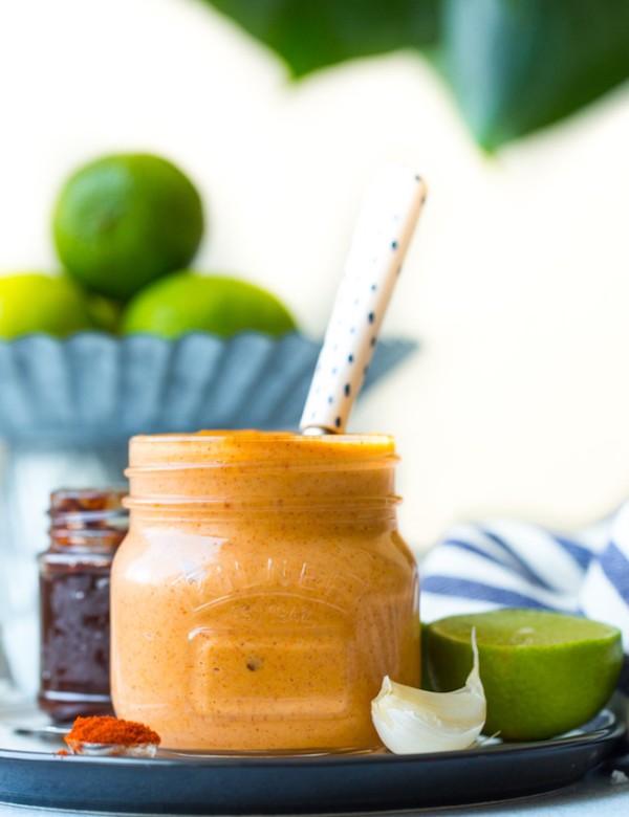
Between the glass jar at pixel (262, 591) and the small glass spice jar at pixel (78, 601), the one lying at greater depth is the small glass spice jar.
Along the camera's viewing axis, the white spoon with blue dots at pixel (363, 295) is fifty-one centimetres out.
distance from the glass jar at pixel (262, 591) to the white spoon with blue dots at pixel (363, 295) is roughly ten centimetres
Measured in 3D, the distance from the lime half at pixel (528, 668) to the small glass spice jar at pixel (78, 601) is fourteen centimetres.
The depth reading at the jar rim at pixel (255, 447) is forty-six centimetres.
